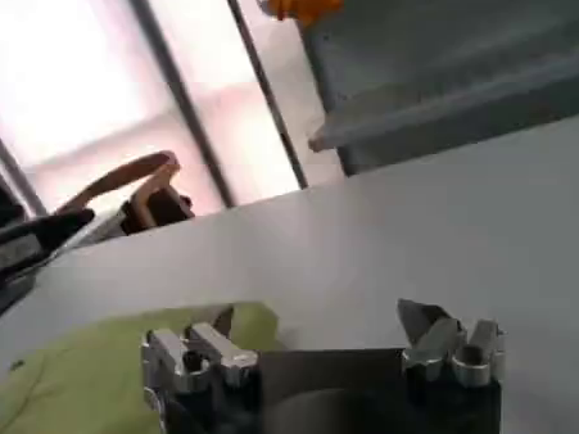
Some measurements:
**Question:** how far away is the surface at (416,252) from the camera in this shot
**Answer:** Around 0.36 m.

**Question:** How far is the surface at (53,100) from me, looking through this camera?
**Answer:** It's about 2.15 m away.

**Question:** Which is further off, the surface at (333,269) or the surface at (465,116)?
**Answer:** the surface at (465,116)

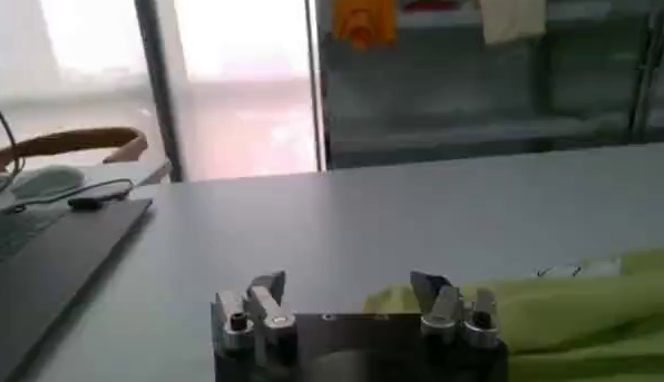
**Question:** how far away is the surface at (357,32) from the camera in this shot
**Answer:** Around 1.06 m.

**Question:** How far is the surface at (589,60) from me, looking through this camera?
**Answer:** It's about 1.49 m away.

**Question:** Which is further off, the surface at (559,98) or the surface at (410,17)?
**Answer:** the surface at (559,98)

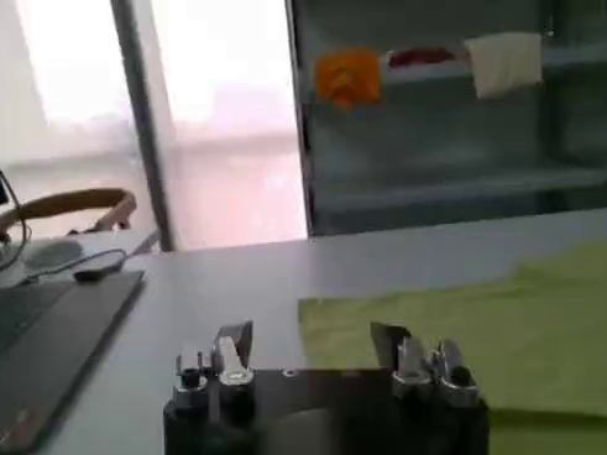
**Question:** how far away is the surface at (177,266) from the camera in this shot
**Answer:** Around 0.67 m.

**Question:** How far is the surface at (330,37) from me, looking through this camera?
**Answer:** It's about 1.51 m away.

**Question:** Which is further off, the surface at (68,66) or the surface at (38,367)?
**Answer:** the surface at (68,66)

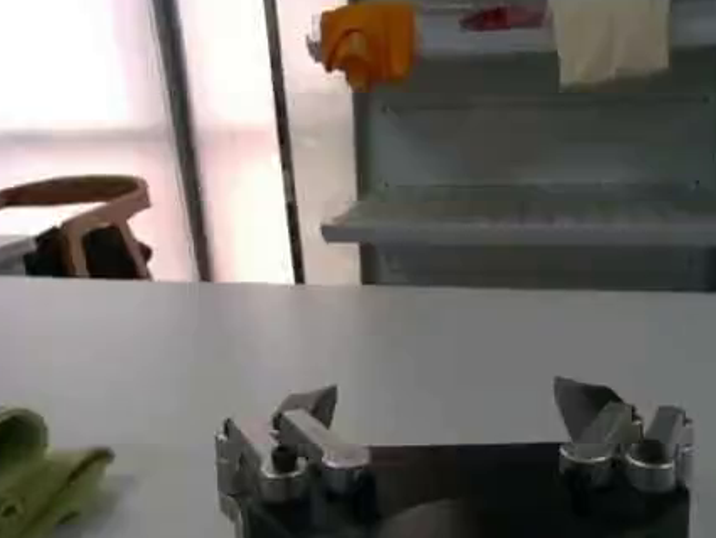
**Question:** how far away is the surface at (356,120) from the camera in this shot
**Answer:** Around 1.49 m.

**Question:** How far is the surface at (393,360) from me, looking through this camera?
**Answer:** It's about 0.45 m away.

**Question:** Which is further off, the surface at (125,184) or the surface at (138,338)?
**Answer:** the surface at (125,184)

